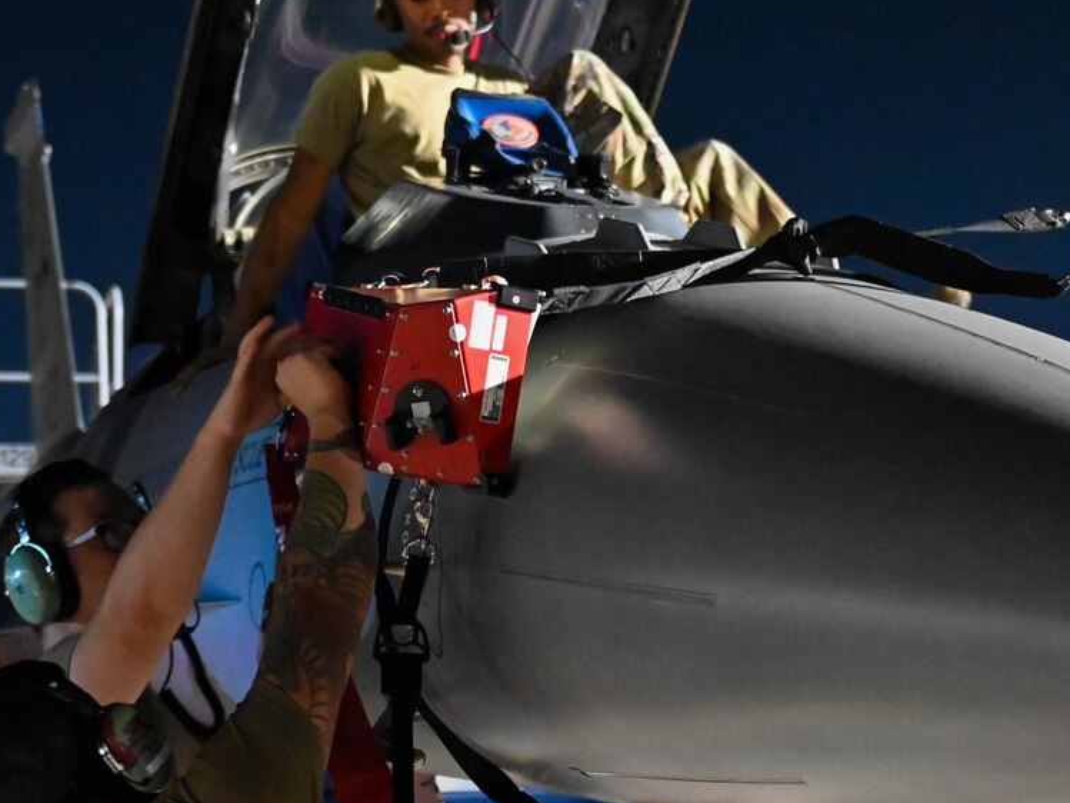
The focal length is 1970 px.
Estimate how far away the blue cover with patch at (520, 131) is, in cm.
258.8
